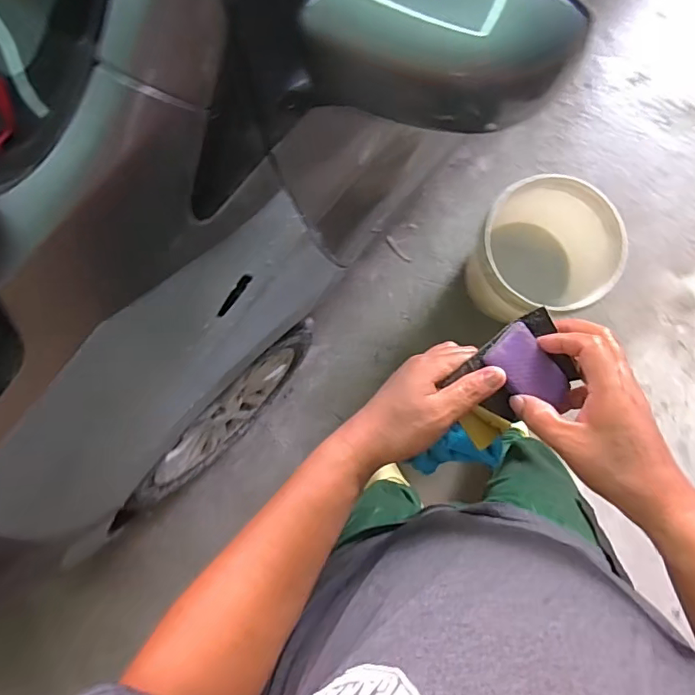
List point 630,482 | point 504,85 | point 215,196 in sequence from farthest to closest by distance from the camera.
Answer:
point 215,196
point 504,85
point 630,482

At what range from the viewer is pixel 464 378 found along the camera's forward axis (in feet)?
1.27

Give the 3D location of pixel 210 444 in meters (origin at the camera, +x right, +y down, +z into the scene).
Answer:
(-0.341, 0.239, 1.297)

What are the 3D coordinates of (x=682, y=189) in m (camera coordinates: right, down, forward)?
(1.014, -0.480, 1.435)

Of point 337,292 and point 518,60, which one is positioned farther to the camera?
point 337,292

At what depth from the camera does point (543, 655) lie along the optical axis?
277 mm

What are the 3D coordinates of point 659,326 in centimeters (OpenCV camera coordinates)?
(91.0, -6.3, 140.6)

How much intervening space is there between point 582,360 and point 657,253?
51.96 inches

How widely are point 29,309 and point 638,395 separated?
566mm

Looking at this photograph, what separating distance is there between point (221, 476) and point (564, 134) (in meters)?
1.44

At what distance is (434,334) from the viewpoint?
4.899 ft

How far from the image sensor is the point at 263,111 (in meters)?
0.52

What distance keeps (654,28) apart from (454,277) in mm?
1019

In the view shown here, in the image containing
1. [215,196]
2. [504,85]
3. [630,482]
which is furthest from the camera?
[215,196]

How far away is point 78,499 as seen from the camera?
821 mm

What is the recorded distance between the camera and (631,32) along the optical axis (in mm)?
1475

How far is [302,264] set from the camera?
0.80 meters

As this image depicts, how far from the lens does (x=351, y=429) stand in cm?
40.3

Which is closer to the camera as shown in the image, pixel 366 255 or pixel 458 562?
pixel 458 562

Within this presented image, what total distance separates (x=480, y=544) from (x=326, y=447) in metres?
0.14

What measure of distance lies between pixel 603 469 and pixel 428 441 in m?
0.12

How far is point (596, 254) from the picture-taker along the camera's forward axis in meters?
1.19

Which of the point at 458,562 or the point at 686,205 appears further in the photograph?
the point at 686,205
